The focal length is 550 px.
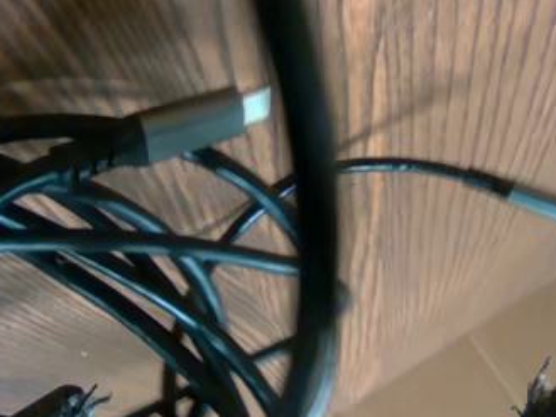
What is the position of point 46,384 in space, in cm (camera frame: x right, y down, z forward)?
(-9.6, 7.3, 23.2)

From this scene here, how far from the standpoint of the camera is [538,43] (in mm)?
204

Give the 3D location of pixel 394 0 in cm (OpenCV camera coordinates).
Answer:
(3.2, -5.6, 14.8)

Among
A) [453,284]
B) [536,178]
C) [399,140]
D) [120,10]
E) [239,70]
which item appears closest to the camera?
[120,10]

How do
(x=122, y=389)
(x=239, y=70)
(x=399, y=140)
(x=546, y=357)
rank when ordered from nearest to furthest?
1. (x=239, y=70)
2. (x=399, y=140)
3. (x=122, y=389)
4. (x=546, y=357)

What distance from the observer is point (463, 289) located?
51.2 cm

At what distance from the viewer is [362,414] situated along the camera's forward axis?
0.765 m

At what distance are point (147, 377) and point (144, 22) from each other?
0.210m

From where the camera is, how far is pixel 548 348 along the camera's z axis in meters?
0.754

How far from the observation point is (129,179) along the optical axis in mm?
155

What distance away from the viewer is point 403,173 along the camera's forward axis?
238 millimetres

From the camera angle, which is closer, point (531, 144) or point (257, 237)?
point (257, 237)

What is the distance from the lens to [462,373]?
761 mm

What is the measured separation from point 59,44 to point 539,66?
0.187m

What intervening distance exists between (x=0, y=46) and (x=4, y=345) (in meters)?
0.122

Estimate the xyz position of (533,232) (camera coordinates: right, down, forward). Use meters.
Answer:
(0.221, 0.021, 0.462)

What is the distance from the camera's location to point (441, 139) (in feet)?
0.751

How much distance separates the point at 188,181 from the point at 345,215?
0.311ft

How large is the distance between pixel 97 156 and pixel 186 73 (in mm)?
32

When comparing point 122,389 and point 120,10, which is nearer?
point 120,10

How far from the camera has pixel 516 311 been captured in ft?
2.569

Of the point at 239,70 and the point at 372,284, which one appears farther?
the point at 372,284

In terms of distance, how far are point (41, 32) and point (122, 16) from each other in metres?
0.016
